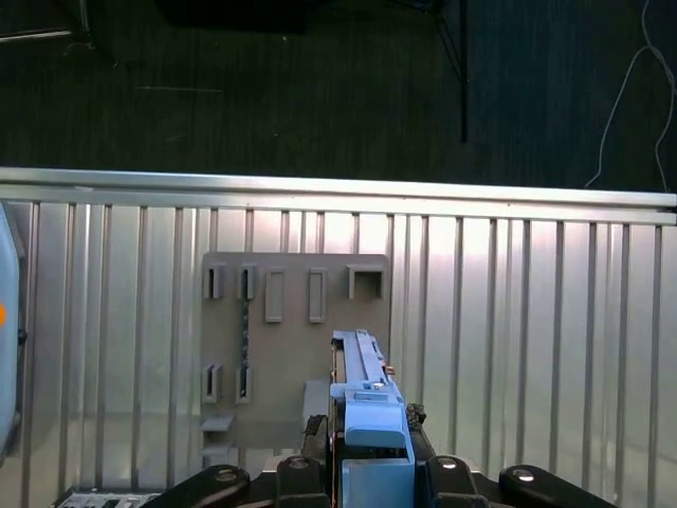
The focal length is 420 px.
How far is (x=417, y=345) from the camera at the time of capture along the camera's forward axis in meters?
0.477

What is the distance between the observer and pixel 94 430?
1.511 feet

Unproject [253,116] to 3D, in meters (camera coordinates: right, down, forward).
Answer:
(-0.252, -0.432, 1.263)

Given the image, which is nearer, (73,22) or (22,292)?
(22,292)

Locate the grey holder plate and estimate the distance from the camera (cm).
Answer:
[291,319], 46.0 cm

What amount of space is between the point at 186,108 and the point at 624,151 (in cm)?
137.6

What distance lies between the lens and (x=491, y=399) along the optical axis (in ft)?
1.576

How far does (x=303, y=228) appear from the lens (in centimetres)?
47.2

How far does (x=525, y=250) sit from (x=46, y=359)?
1.821ft

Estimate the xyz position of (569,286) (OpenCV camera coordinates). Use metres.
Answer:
(0.271, 0.031, 0.485)

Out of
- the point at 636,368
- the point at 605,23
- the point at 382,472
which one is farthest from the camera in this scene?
the point at 605,23

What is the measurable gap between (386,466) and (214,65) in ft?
4.478

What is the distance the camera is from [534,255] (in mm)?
483

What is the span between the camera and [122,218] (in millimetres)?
462

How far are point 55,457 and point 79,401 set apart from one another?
2.64 inches

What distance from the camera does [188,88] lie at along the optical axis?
49.44 inches

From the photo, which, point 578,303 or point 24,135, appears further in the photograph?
point 24,135

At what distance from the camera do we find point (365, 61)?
1276mm

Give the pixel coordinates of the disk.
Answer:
[362,386]
